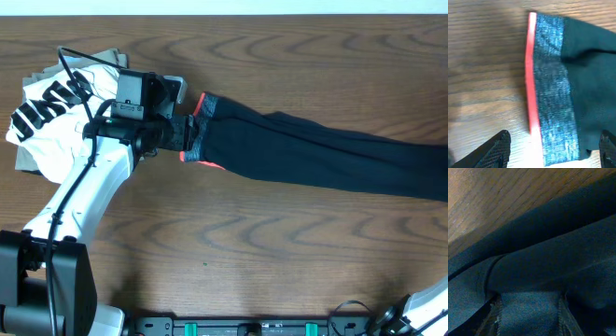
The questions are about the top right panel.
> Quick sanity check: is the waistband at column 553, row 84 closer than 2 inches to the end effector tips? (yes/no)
No
